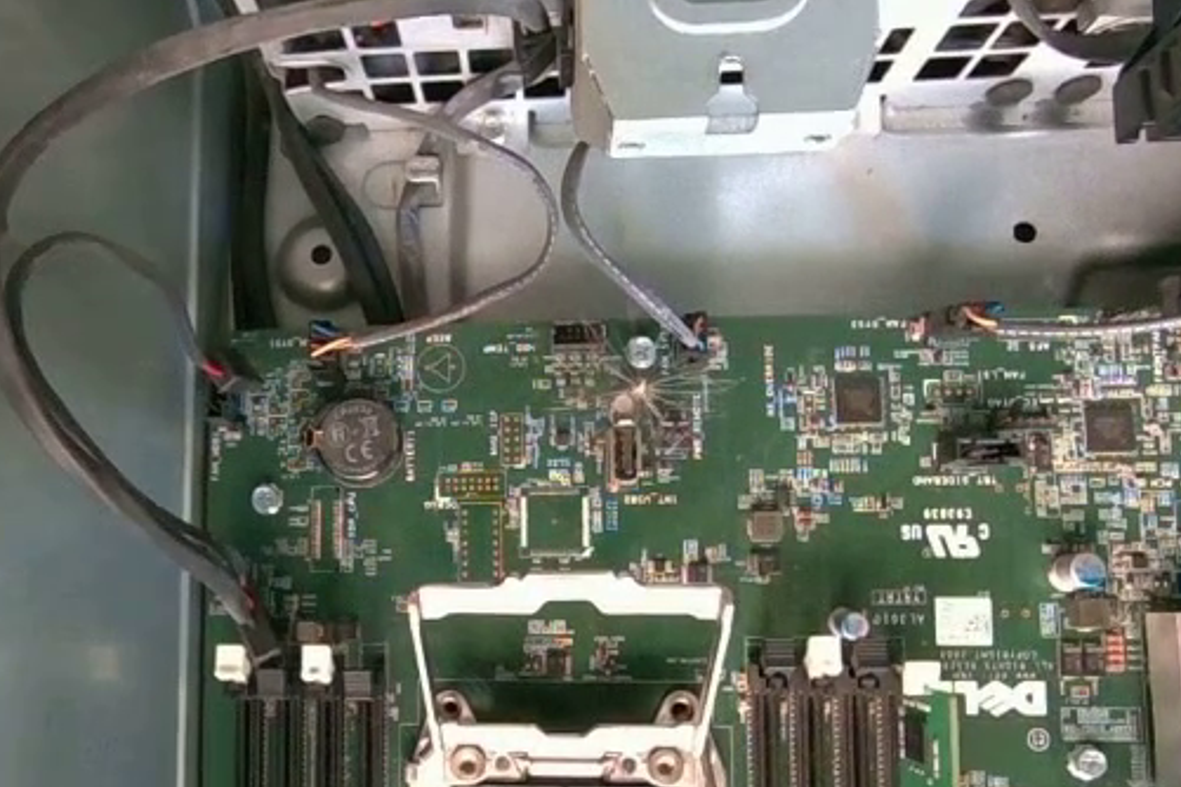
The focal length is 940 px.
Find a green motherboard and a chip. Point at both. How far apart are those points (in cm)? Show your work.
Green motherboard: at (962, 512), depth ≈ 22.3 cm
Chip: at (1109, 422), depth ≈ 22.1 cm
Gap in the image plane ≈ 4.0 cm
Depth gap = 22.3 - 22.1 = 0.2 cm
Total distance = sqrt(gap in the image plane^2 + depth gap^2) = sqrt(4.0^2 + 0.2^2) = 4.0 cm
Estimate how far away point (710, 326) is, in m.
0.233
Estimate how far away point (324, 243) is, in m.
0.258
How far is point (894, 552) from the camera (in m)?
0.224
